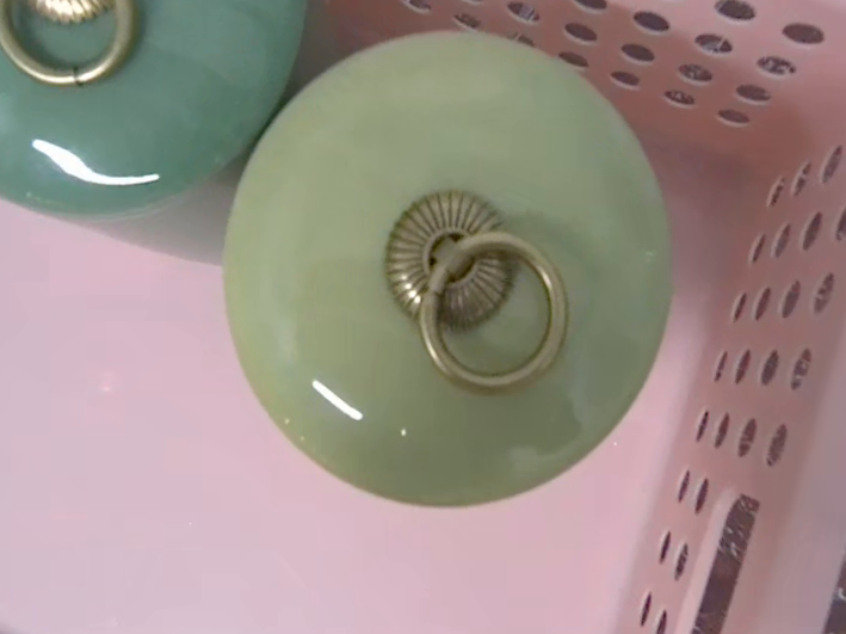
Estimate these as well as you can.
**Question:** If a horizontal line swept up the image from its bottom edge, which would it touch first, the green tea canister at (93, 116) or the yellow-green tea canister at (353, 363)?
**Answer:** the yellow-green tea canister

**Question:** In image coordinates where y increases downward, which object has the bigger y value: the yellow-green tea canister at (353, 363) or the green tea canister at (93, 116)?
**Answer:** the yellow-green tea canister

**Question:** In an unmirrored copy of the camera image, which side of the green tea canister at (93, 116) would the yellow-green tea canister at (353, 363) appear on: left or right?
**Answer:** right

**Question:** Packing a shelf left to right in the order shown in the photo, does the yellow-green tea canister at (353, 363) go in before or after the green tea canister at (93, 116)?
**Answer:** after

